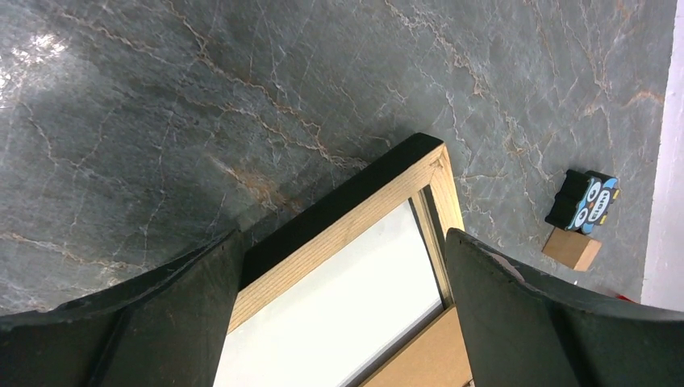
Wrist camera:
From the camera's view, which of right or left makes the statement 'the small wooden cube near (571, 247) lies to the ___ of the pane' untrue?

left

If fog creeps into the image from the bottom edge, which of the small wooden cube near (571, 247) or the pane is swallowed first?

the pane

Which way should a virtual pan shift the view, left or right, so that the small wooden cube near (571, 247) drifts toward the centre?

right

